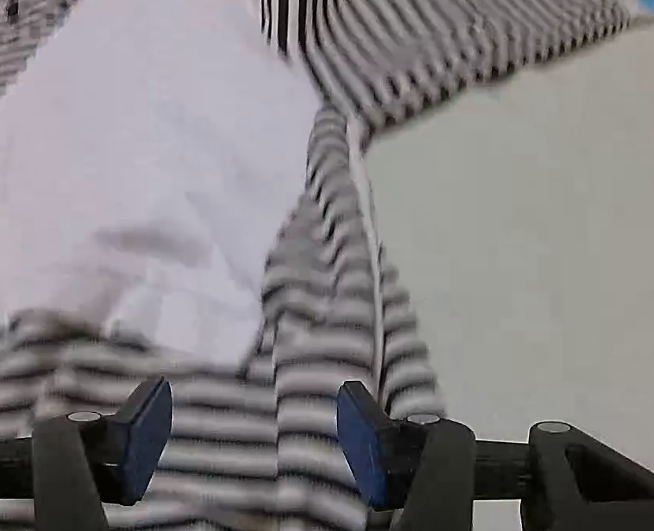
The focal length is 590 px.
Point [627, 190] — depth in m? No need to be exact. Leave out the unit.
0.34
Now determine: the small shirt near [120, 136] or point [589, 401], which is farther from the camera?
small shirt near [120, 136]
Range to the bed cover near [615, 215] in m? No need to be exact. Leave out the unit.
0.33
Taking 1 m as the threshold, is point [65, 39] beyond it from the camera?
No.
